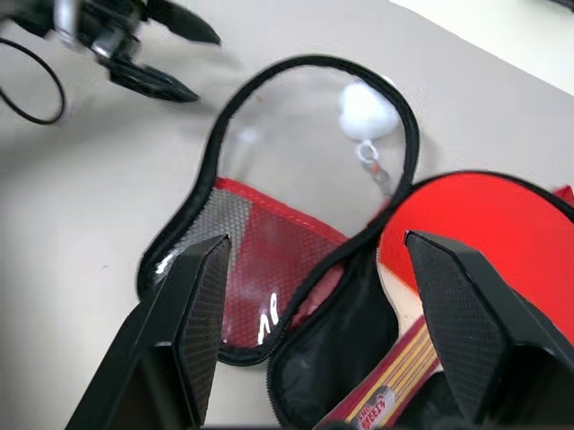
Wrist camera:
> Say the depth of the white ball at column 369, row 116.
12.7 inches
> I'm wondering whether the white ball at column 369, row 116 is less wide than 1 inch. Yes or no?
no
